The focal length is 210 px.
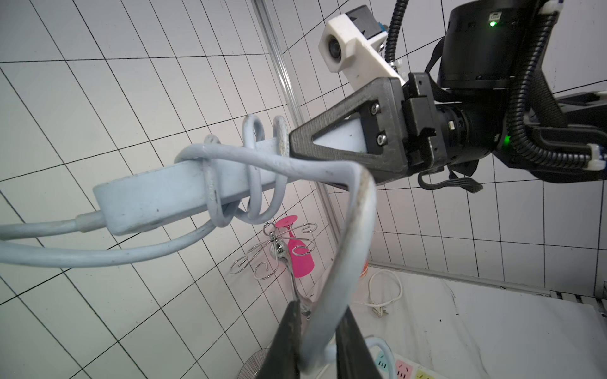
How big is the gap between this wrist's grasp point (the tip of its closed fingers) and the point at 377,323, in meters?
0.582

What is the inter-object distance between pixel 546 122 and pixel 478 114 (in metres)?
0.049

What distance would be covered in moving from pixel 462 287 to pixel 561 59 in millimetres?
509

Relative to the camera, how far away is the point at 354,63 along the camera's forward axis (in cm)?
19.3

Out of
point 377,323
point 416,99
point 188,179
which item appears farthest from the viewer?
point 377,323

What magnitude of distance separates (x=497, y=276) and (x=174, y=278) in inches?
33.64

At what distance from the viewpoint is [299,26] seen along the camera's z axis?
2.071 feet

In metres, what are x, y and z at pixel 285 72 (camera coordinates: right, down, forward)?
(-0.098, -0.377, 0.726)

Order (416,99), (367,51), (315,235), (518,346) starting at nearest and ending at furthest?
1. (416,99)
2. (367,51)
3. (518,346)
4. (315,235)

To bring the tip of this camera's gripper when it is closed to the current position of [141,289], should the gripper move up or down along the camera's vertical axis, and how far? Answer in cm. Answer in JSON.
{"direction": "down", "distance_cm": 14.2}

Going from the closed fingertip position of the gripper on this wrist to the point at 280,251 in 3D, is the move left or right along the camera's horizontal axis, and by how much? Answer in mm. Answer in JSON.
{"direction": "left", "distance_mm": 88}

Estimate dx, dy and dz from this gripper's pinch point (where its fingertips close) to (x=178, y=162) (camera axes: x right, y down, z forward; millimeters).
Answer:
(-78, -65, 26)

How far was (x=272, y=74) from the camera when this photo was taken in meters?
0.730

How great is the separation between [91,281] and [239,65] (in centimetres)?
59.4

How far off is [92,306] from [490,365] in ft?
2.501

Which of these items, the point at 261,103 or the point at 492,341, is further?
the point at 261,103

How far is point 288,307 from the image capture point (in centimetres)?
8.8

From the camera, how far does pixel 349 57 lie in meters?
0.185

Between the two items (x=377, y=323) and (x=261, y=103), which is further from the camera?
(x=261, y=103)

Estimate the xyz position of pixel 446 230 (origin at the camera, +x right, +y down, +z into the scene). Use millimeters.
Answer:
(397, 112, 638)

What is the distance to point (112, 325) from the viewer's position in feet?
1.334

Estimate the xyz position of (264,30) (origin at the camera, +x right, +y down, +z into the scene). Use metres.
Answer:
(-0.161, -0.490, 0.694)

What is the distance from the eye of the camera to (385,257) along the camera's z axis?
826 millimetres

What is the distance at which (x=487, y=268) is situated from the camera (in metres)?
0.617

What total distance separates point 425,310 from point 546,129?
529mm

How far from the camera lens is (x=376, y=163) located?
140 mm
